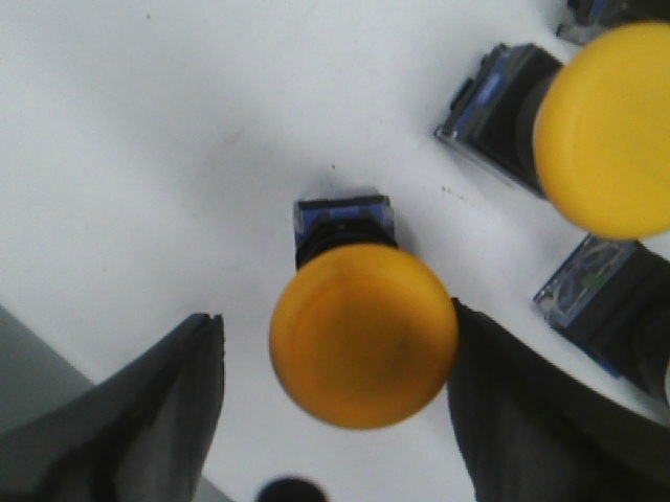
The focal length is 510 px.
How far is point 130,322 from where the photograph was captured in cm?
17.8

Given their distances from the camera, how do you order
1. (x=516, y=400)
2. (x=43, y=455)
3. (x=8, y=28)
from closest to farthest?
(x=43, y=455)
(x=516, y=400)
(x=8, y=28)

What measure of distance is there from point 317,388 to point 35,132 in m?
0.126

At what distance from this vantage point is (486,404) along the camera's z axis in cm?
10.1

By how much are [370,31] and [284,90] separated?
0.032 meters

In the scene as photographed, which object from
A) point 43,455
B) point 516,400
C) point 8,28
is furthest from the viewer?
point 8,28

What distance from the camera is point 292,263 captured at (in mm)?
176

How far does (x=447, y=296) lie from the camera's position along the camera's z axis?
0.346 feet

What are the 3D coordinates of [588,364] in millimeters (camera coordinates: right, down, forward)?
(93, 50, 190)

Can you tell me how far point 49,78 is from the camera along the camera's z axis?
16.0 cm

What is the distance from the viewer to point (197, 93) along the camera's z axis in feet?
0.535

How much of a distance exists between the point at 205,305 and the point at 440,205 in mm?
88

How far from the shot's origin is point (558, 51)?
0.542ft

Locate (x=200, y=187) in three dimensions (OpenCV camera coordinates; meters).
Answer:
(-0.045, -0.013, 0.169)

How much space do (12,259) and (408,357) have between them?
0.141 meters

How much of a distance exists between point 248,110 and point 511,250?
10.1 centimetres

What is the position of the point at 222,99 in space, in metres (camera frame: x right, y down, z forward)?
(-0.036, -0.041, 0.164)

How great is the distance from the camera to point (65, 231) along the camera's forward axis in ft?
0.560

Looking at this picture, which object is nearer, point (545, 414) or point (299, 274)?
point (545, 414)

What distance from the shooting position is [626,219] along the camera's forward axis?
0.098 metres

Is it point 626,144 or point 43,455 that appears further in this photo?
point 626,144

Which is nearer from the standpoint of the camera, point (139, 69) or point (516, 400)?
point (516, 400)

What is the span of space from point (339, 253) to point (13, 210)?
0.125m
